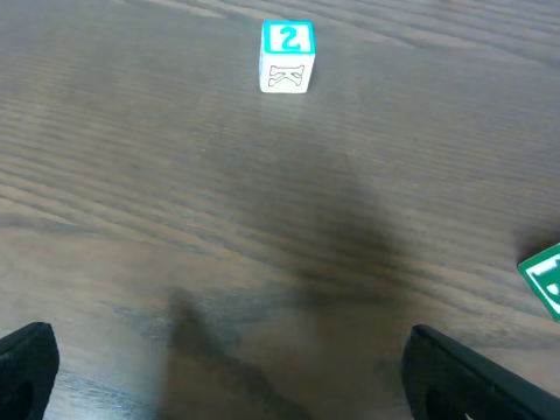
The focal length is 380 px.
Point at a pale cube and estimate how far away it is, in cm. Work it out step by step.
Pixel: (287, 35)
Edge pixels: (260, 57), (314, 57)
Size in pixels = 314 - 260 = 54 px
Actual size: about 3.0 cm
Distance from the camera = focal length * actual size / size in pixels = 380 * 3.0 / 54 = 21.1 cm
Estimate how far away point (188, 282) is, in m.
0.182
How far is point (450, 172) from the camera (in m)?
0.210
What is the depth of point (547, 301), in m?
0.171
